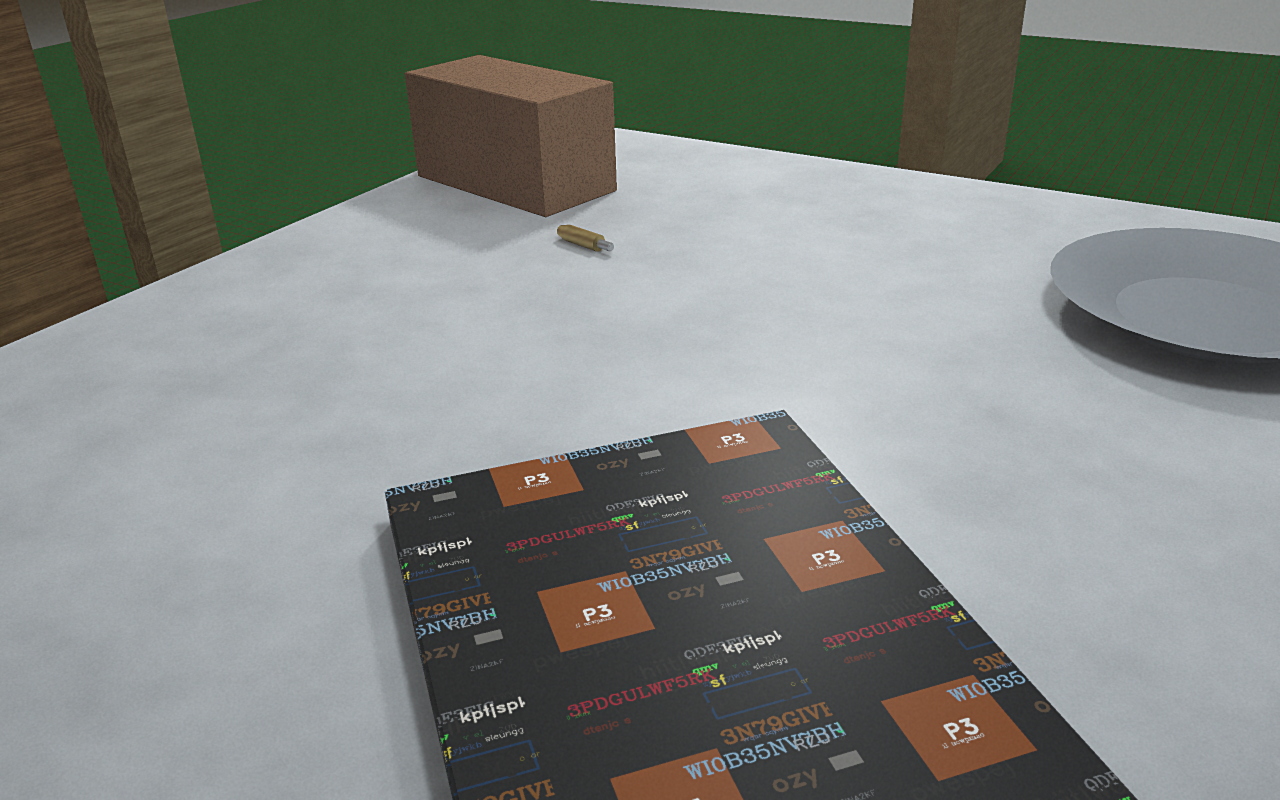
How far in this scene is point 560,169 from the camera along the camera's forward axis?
2.320 feet

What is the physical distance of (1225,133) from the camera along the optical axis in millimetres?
3251

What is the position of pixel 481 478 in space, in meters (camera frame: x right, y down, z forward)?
(-0.061, 0.030, 0.417)

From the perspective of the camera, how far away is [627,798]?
0.931 ft

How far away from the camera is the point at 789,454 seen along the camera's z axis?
16.76 inches

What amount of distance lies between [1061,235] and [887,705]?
1.449 ft

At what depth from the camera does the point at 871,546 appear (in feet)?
1.226

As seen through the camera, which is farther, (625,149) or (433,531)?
(625,149)

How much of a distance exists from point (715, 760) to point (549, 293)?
0.357 metres

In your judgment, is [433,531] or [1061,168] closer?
[433,531]

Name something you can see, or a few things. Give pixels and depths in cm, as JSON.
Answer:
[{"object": "plug", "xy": [584, 238], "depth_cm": 65.7}]

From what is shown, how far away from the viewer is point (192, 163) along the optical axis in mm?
1804

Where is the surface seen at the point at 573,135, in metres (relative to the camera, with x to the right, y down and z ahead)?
(-0.044, -0.174, 0.706)

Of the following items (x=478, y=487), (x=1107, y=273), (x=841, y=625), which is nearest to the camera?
(x=841, y=625)

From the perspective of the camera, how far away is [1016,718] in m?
0.304

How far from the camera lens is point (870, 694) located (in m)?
0.314

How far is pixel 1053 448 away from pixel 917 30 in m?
2.186

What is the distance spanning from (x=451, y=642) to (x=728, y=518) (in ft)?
0.362
